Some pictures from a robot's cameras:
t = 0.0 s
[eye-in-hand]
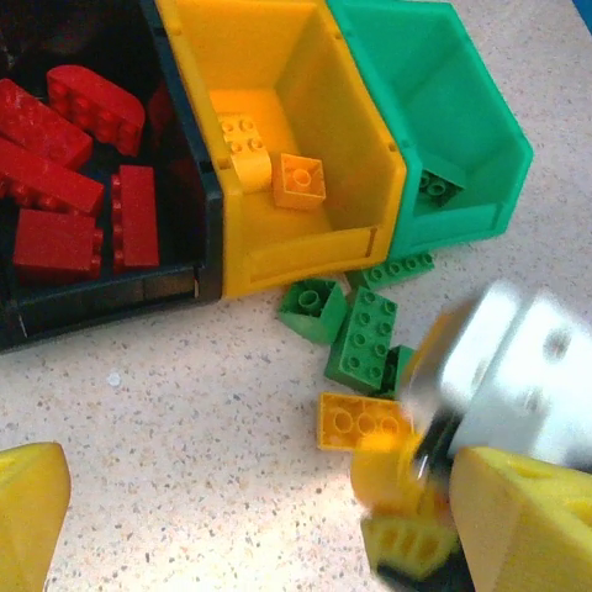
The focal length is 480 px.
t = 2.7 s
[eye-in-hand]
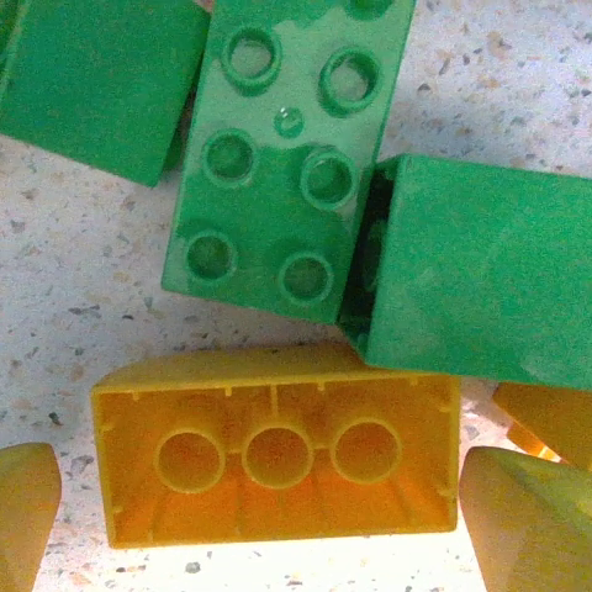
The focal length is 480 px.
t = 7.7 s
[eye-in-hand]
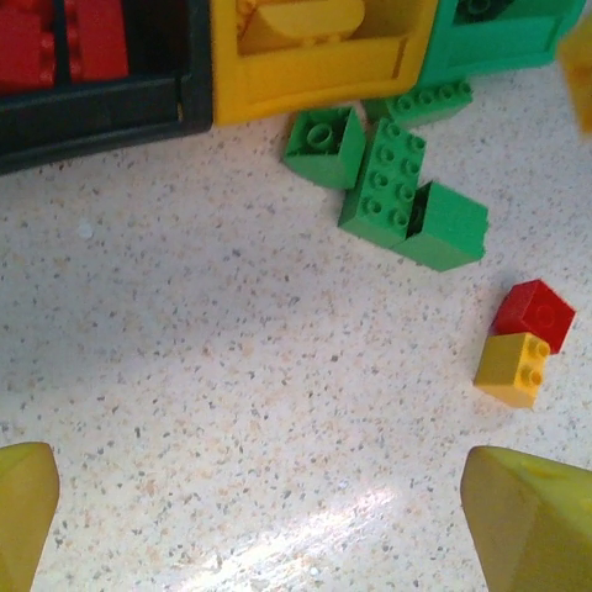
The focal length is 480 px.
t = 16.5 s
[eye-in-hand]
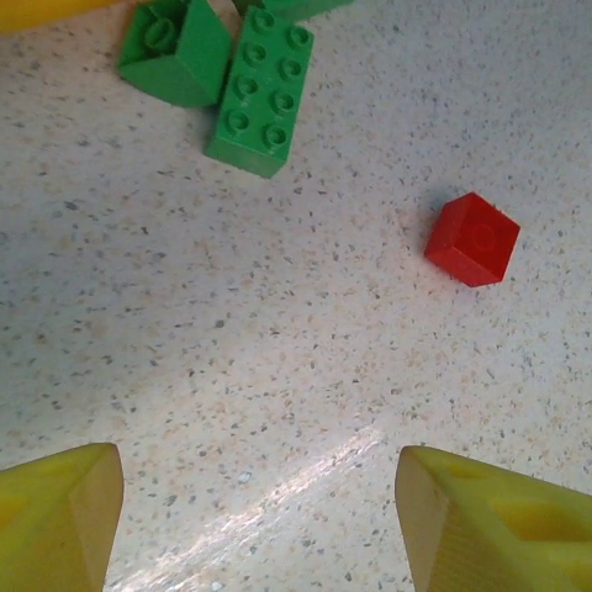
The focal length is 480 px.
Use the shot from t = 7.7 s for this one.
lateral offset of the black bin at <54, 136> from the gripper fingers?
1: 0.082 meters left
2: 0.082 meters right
1
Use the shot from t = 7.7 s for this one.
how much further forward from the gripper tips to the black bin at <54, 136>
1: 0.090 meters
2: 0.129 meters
2
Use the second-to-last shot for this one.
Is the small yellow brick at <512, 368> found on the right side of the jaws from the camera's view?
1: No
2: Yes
2
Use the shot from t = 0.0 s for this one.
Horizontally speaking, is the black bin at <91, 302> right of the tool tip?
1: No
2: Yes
1
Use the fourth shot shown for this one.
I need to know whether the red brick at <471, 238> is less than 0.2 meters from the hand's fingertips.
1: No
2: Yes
2
